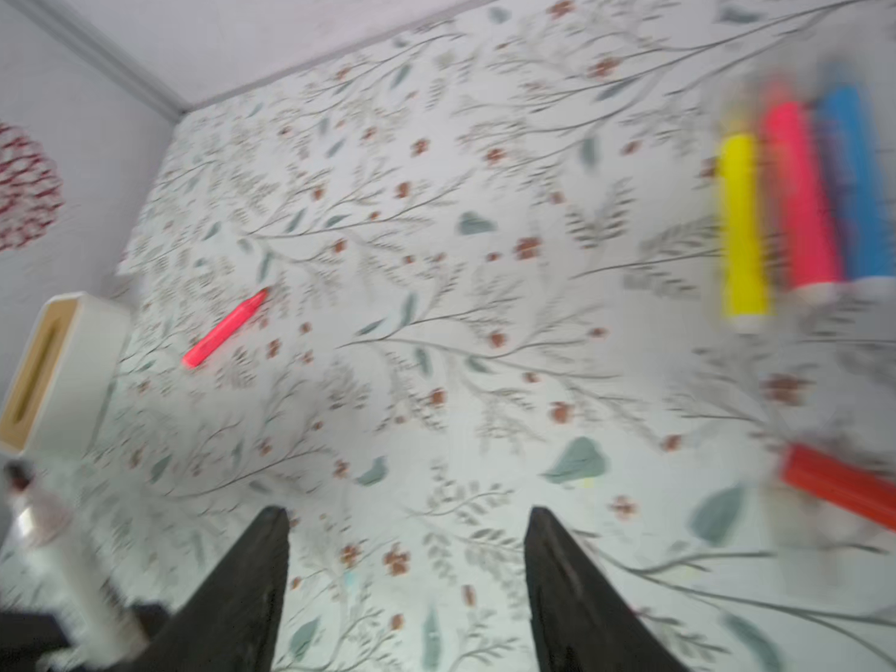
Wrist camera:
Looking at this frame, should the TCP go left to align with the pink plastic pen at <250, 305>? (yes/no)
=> Yes.
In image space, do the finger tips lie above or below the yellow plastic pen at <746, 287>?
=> In the picture, the finger tips are below the yellow plastic pen at <746, 287>.
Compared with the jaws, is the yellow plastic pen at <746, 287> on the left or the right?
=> Easy: right.
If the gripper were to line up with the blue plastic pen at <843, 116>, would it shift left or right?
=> Looks like right.
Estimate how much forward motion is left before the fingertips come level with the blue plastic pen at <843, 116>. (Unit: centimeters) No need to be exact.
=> Close to 14 cm.
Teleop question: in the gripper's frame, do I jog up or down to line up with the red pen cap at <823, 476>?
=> For pointing at the red pen cap at <823, 476>, the required vertical shift in the end effector's frame is down.
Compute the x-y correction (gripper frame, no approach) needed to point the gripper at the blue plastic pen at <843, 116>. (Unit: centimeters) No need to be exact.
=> Go 21 cm to the right and 7 cm up.
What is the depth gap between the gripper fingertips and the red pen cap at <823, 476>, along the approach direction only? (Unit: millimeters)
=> 49 mm along the approach axis.
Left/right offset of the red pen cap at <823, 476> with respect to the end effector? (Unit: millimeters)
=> Estimate: 164 mm to the right.
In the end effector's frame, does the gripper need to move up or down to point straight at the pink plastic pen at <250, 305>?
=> Move down.
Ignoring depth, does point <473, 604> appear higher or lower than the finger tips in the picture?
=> Point <473, 604> is lower in the picture.
